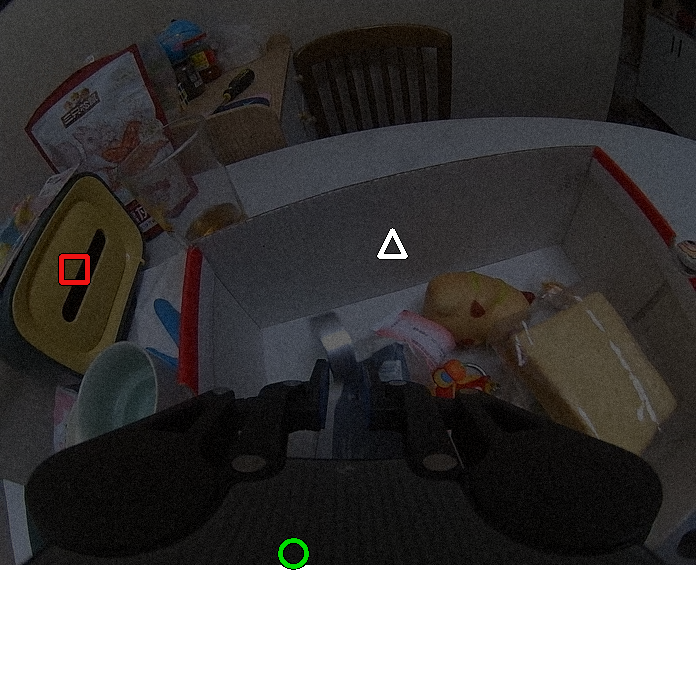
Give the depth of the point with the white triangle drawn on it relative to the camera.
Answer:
20.8 cm.
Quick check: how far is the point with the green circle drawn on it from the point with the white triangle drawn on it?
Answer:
18.9 cm.
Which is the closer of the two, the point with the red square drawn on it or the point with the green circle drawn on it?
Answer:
The point with the green circle drawn on it.
